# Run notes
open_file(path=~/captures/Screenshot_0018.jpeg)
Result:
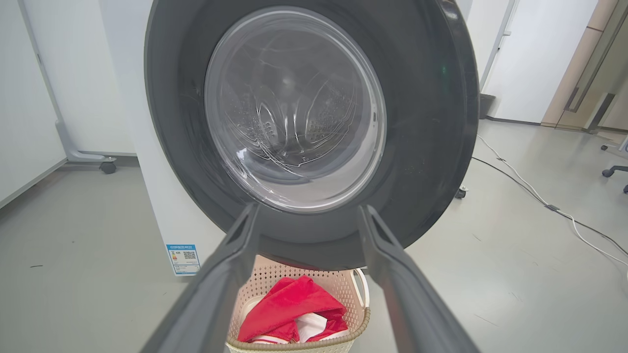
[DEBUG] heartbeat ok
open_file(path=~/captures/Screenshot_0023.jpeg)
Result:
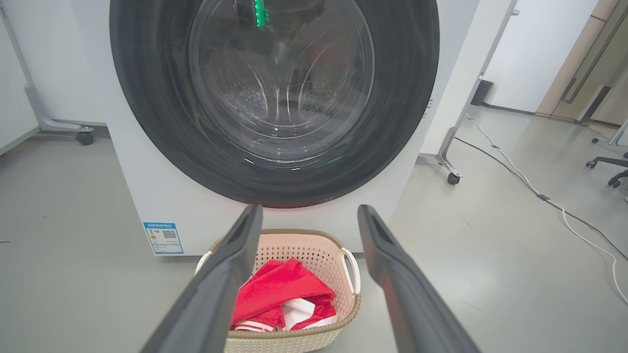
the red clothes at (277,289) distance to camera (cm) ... 46.1
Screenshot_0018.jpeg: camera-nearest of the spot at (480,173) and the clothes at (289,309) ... clothes at (289,309)
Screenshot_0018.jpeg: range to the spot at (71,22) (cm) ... 73.0
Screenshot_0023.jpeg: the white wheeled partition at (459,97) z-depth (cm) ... 102.1
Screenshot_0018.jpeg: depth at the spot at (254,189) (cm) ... 46.3
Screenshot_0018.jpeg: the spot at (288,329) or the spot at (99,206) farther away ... spot at (99,206)
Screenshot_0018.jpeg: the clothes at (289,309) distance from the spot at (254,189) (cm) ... 24.9
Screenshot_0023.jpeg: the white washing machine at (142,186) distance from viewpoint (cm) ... 45.1
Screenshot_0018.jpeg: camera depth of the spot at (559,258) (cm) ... 79.8
